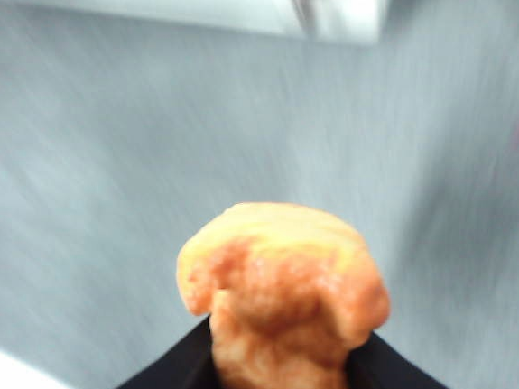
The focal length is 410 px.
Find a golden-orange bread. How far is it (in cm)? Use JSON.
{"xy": [286, 280], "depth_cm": 8.0}
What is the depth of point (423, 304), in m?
0.26
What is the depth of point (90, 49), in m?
0.38
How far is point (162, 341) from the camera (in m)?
0.31
